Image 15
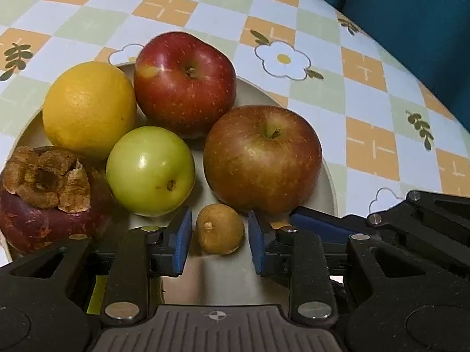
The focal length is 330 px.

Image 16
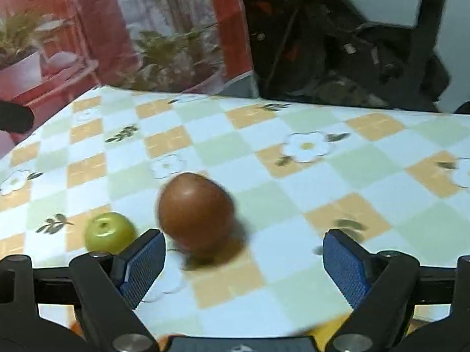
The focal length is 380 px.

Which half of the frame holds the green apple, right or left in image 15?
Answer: left
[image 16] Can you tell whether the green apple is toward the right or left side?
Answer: left
